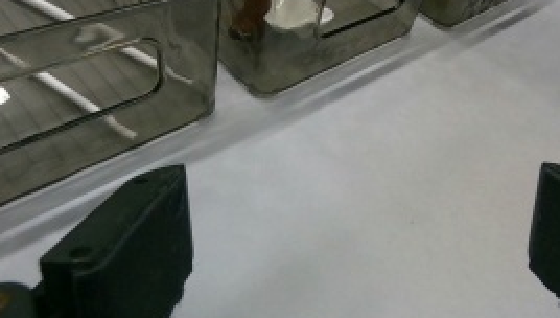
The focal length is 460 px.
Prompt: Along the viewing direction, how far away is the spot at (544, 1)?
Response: The spot at (544, 1) sits about 416 mm away.

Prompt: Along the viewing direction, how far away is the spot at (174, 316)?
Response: The spot at (174, 316) sits about 178 mm away.

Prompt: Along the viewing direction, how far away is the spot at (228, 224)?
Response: The spot at (228, 224) sits about 208 mm away.

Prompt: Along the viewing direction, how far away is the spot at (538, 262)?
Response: The spot at (538, 262) sits about 88 mm away.

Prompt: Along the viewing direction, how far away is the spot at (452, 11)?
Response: The spot at (452, 11) sits about 339 mm away.

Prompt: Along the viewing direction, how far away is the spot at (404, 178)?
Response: The spot at (404, 178) sits about 240 mm away.

